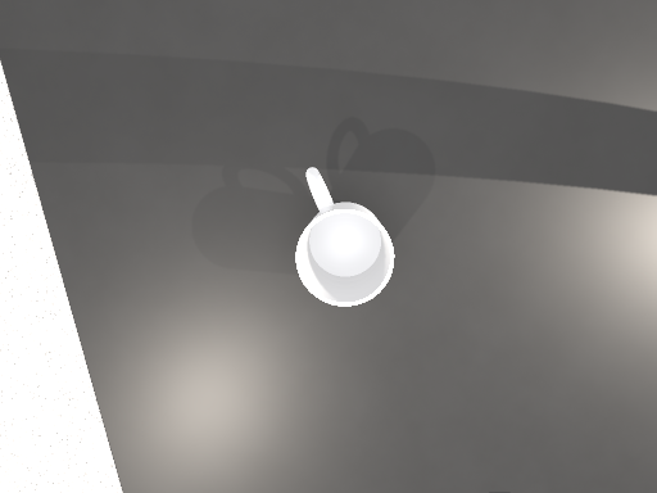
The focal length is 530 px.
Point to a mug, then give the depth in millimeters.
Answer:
[343,250], 497 millimeters

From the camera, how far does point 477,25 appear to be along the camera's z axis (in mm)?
471

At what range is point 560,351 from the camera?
0.51 meters

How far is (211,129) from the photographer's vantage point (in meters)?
0.49

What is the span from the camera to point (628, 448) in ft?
1.70

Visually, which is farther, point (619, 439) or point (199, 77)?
point (619, 439)

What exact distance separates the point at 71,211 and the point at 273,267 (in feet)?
0.66

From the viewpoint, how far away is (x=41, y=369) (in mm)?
1216

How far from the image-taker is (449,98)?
18.91 inches

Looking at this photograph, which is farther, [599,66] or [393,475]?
[393,475]

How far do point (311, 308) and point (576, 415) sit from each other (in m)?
0.28

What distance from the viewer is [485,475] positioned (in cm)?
52.6

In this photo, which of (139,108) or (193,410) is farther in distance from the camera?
(193,410)

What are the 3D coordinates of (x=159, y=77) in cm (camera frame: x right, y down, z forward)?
(-15.4, -15.4, 48.6)

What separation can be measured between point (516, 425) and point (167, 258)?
1.229 feet

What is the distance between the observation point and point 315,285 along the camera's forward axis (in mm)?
413

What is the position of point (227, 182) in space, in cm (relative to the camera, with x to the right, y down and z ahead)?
(-9.4, -5.9, 49.7)

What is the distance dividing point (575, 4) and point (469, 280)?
0.26 metres
